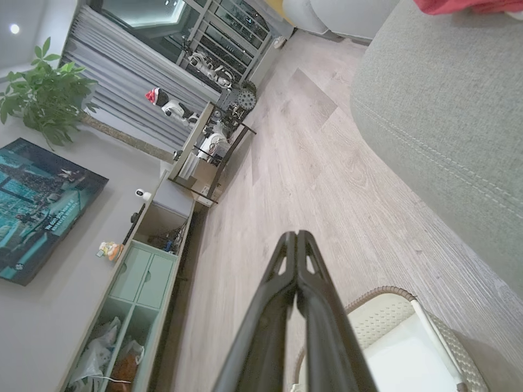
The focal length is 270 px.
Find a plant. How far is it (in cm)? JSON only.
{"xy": [47, 92], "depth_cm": 256.9}
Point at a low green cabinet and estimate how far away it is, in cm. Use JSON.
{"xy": [137, 283], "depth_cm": 166.7}
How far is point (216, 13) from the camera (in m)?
3.219
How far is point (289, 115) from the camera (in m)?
1.841
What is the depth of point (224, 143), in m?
2.982
